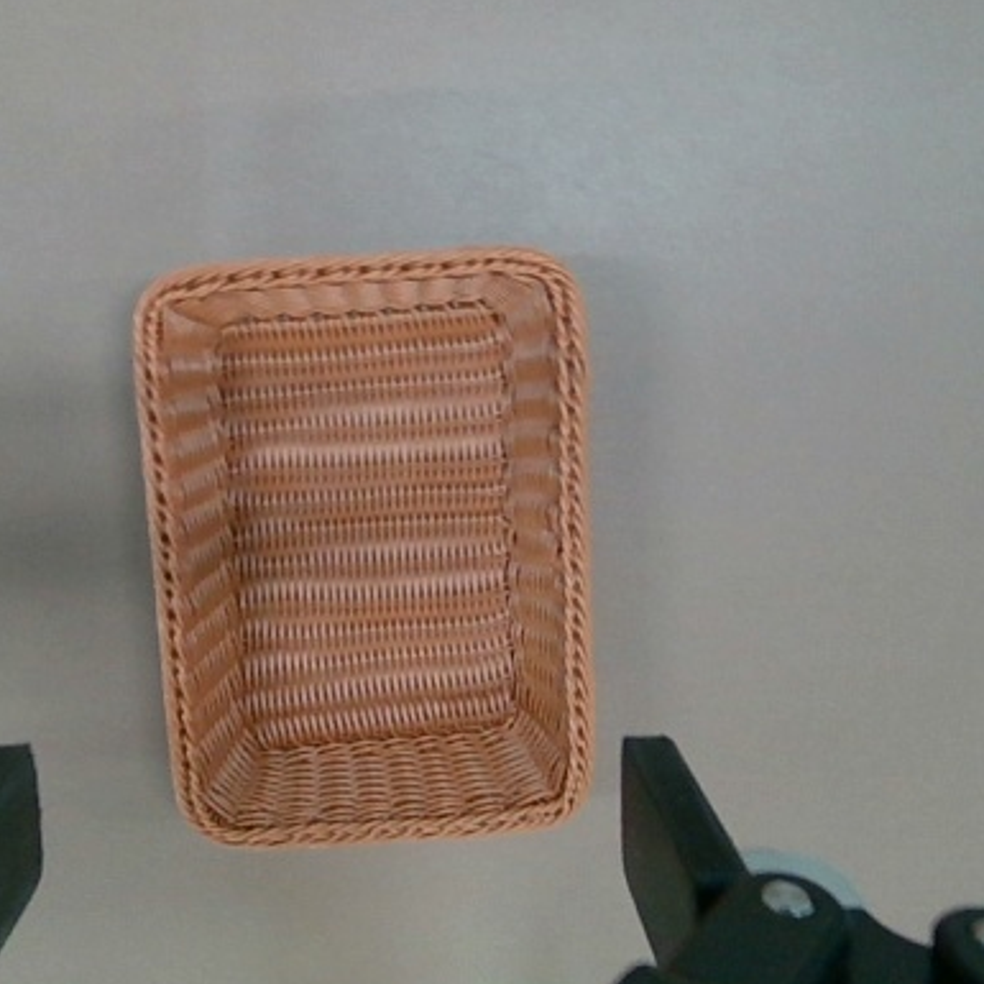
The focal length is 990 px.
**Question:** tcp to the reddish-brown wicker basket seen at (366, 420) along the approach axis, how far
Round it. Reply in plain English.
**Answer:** Depth-wise, along the approach, the reddish-brown wicker basket seen at (366, 420) lies in front of the fingers by 17 in.

